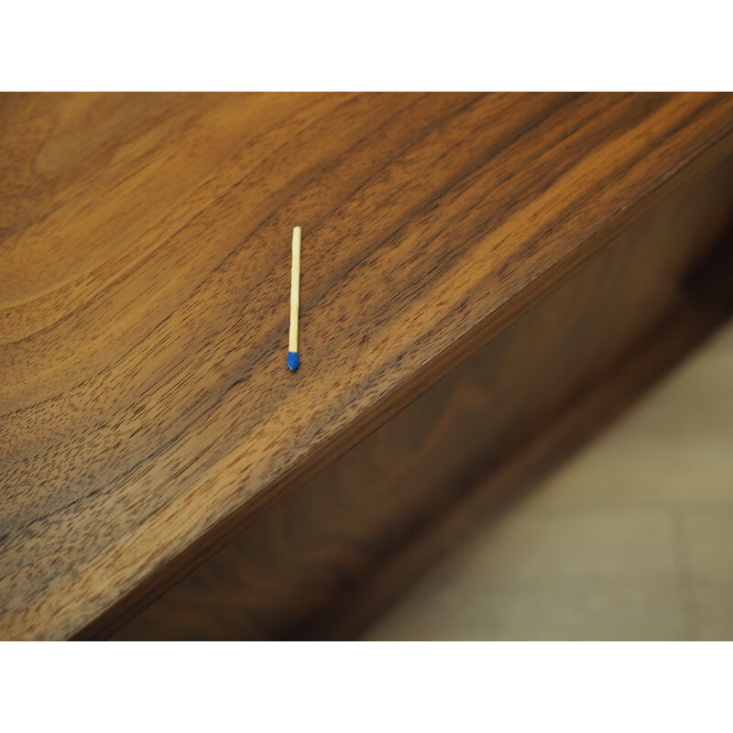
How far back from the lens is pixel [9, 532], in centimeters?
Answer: 29 cm
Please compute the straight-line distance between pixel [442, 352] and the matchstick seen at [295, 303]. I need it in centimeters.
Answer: 4 cm
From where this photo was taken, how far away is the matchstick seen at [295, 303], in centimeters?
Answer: 32 cm
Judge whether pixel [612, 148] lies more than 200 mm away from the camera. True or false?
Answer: true
